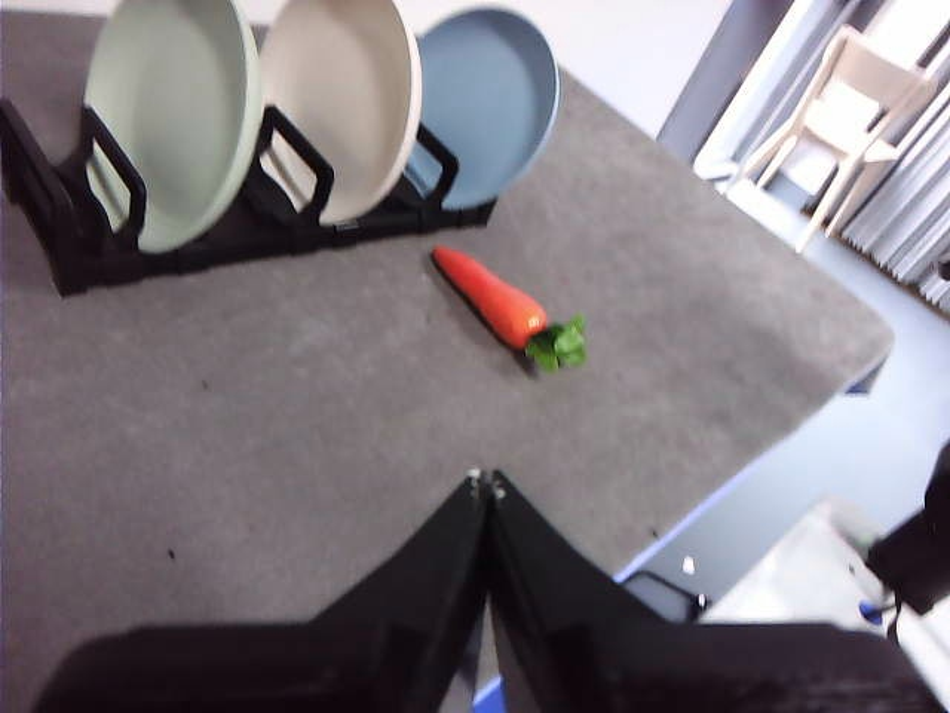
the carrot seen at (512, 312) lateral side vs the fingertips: right
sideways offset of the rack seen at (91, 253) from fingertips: 269 mm left
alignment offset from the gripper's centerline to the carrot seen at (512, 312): 23 mm right and 93 mm down
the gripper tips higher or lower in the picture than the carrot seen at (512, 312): lower
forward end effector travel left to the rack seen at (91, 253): 343 mm
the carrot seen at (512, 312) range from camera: 571 mm
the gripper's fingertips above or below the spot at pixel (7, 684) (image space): above
